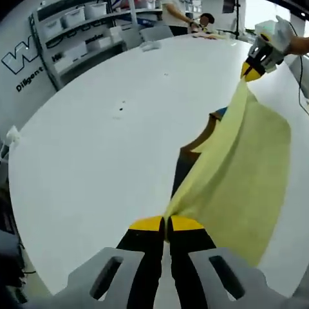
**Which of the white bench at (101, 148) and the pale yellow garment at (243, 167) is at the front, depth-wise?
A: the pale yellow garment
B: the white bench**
A

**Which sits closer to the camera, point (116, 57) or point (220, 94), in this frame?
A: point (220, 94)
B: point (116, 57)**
A

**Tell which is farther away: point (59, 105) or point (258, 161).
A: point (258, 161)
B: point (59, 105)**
B

